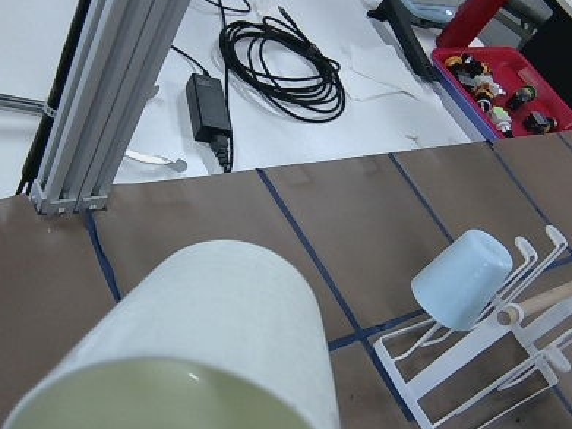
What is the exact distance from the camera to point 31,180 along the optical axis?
0.631 metres

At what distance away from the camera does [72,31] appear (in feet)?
1.665

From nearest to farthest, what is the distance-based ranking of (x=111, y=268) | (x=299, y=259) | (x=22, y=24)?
(x=111, y=268) < (x=299, y=259) < (x=22, y=24)

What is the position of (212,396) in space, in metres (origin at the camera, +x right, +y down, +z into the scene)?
(-0.021, 0.052, 0.191)

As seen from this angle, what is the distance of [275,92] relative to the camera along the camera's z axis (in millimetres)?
1116

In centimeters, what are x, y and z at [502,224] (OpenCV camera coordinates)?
(32.6, 1.6, 101.2)

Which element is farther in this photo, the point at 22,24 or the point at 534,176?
the point at 534,176

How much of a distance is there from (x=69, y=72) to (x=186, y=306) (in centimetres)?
41.5

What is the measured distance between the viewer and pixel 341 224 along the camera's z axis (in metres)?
0.852

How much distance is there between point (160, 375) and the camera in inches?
7.59

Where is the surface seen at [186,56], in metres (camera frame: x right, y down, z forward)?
(-0.158, -0.251, 1.087)

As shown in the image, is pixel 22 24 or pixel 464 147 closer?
pixel 22 24

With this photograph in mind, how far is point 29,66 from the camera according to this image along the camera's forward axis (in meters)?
0.917

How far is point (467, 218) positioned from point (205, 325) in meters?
0.886

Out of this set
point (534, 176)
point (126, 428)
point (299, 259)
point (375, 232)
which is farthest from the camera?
point (534, 176)

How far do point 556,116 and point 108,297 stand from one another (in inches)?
46.02

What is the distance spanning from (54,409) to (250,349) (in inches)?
2.43

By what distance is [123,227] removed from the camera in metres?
0.694

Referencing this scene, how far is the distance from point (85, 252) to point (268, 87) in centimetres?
55.0

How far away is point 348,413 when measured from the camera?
655 mm

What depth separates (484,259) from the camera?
62.3cm

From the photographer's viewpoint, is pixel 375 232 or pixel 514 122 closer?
pixel 375 232

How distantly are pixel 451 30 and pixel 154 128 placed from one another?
77.4cm
